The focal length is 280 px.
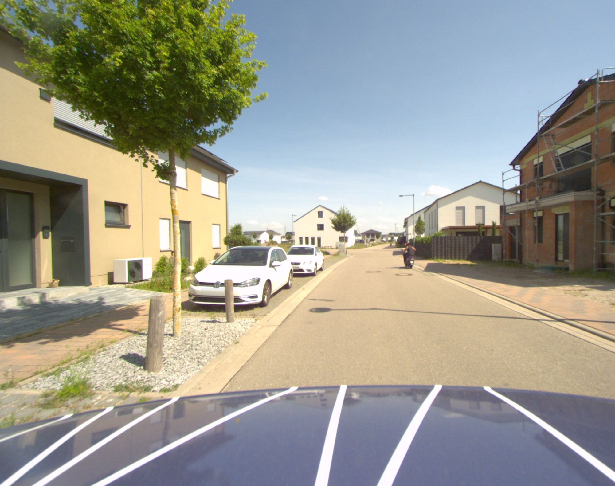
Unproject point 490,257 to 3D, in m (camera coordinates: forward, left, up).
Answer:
(18.96, -13.63, -1.06)

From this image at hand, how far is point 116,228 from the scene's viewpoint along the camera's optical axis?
10568 millimetres

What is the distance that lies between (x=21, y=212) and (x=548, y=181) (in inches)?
739

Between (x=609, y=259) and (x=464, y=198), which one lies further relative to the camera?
(x=464, y=198)

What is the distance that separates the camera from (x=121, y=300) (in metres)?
8.29

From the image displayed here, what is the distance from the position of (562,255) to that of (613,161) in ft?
16.1

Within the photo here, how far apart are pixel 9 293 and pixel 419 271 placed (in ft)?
49.3

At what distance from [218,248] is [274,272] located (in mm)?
10112

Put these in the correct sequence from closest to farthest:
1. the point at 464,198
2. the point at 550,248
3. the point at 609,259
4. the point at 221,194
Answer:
the point at 609,259 < the point at 550,248 < the point at 221,194 < the point at 464,198

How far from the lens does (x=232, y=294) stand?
20.4ft

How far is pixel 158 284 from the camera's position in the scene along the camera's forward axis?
971 cm

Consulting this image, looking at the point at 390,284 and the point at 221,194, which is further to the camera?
the point at 221,194

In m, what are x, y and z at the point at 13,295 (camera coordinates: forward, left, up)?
(7.71, 6.88, -1.27)

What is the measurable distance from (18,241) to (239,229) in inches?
2055

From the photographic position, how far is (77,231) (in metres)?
8.17

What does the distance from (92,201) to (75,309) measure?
379 centimetres

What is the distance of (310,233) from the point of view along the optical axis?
62721 mm

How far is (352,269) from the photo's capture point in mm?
16912

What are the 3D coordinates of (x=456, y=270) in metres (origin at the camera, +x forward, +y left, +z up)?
(13.76, -7.92, -1.45)

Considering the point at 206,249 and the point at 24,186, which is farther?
the point at 206,249

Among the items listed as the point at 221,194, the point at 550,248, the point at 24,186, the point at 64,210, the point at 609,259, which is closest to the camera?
the point at 24,186

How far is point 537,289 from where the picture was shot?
7.73 meters

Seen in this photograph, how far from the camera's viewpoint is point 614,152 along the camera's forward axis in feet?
29.5
